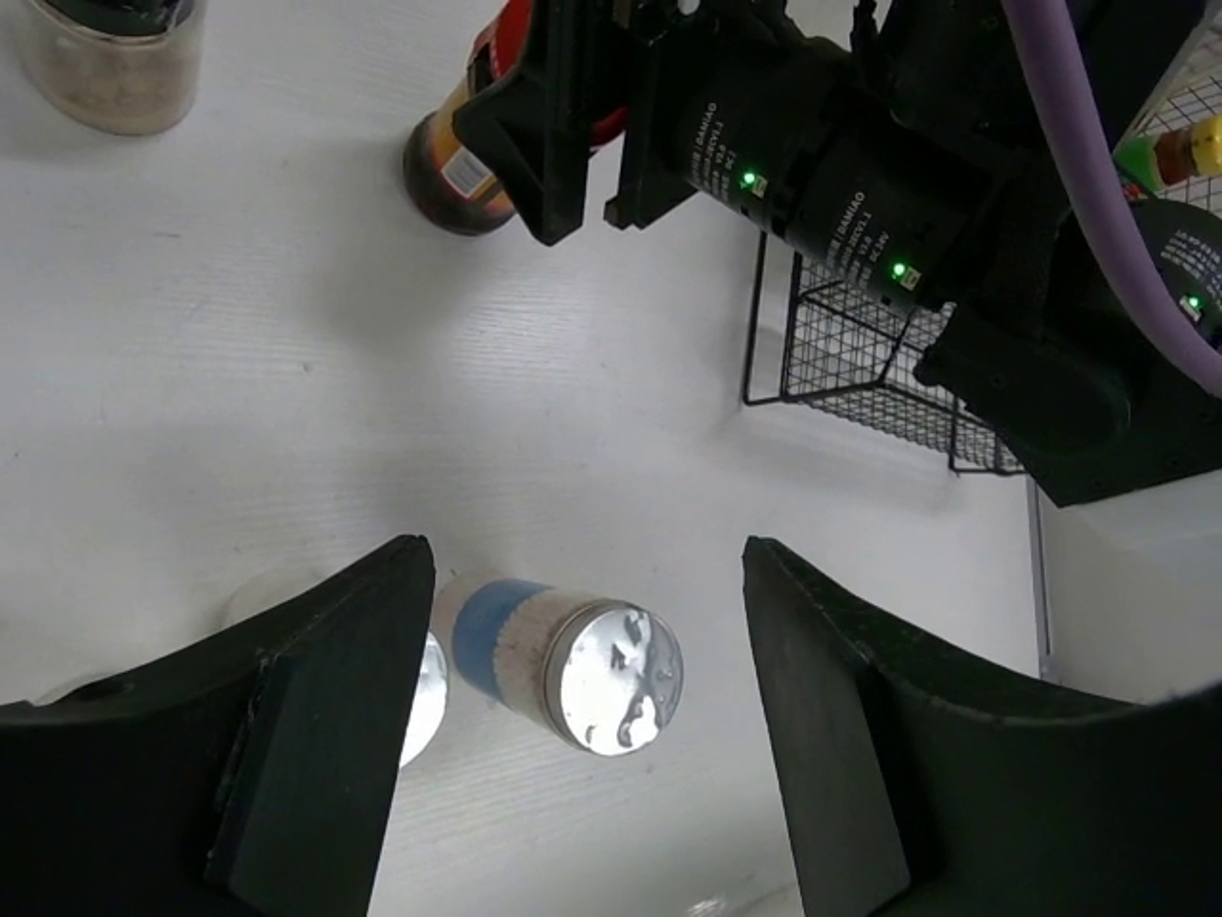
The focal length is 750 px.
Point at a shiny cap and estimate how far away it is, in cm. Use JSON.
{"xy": [617, 660], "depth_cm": 28.4}
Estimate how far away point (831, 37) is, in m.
0.587
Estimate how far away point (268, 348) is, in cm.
35.8
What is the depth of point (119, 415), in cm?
32.5
